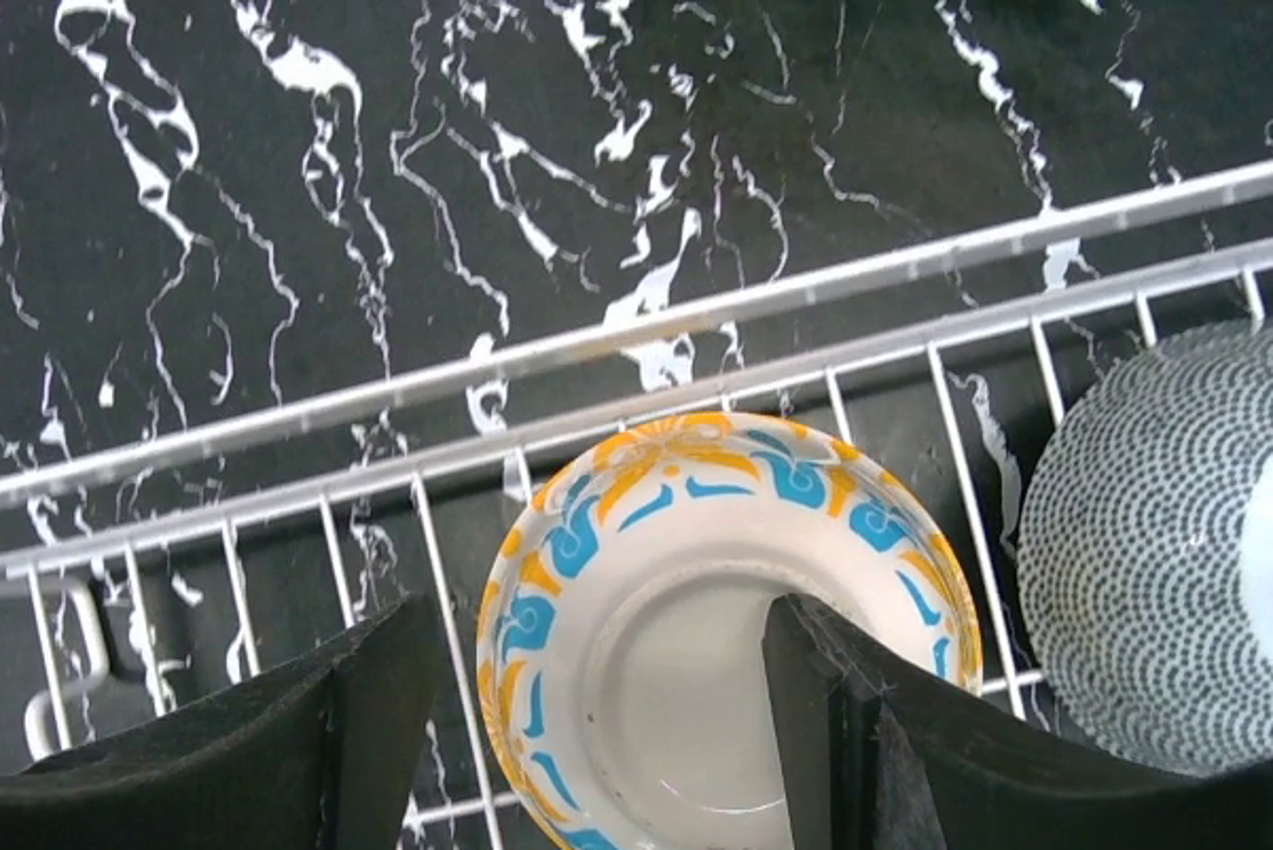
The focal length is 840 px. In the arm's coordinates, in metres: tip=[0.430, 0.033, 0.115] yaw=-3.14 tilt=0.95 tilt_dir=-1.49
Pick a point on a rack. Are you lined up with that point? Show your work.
Rack: at (32, 573)
Where the gripper would land if lowered vertically: (608, 608)
Error right in the picture ≈ -0.154 m
Error up in the picture ≈ 0.006 m
Picture right, in the arm's axes = (cos(yaw), sin(yaw)) = (cos(-3.14), sin(-3.14)) = (-1.000, -0.002)
Picture up, in the arm's axes = (-sin(yaw), cos(yaw)) = (0.002, -1.000)
Move = error right × picture right + error up × picture up = -0.154 × (-1.000, -0.002) + 0.006 × (0.002, -1.000) = (0.154, -0.006) m
Goal = tip + move = (0.430, 0.033) + (0.154, -0.006) = (0.584, 0.027) m
Length of the move = √(0.154² + (-0.006)²) = 0.154 m
Lined up (within 0.02 m)? 0.154 ≥ 0.02, so no
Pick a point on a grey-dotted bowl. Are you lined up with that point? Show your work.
Grey-dotted bowl: at (1170, 539)
Where the gripper would land if lowered vertically: (608, 608)
Error right in the picture ≈ 0.109 m
Error up in the picture ≈ 0.013 m
Picture right, in the arm's axes = (cos(yaw), sin(yaw)) = (cos(-3.14), sin(-3.14)) = (-1.000, -0.002)
Picture up, in the arm's axes = (-sin(yaw), cos(yaw)) = (0.002, -1.000)
Move = error right × picture right + error up × picture up = 0.109 × (-1.000, -0.002) + 0.013 × (0.002, -1.000) = (-0.109, -0.013) m
Goal = tip + move = (0.430, 0.033) + (-0.109, -0.013) = (0.321, 0.020) m
Length of the move = √((-0.109)² + (-0.013)²) = 0.110 m
Lined up (within 0.02 m)? 0.110 ≥ 0.02, so no
